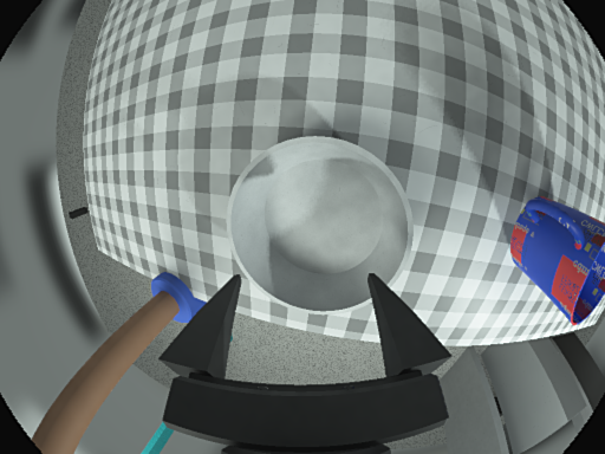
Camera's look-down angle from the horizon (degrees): 67
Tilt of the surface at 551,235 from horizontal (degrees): 90
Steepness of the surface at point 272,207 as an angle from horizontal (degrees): 1
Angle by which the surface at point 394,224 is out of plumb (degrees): 18
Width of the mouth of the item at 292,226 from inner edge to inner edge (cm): 14
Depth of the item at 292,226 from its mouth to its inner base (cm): 4
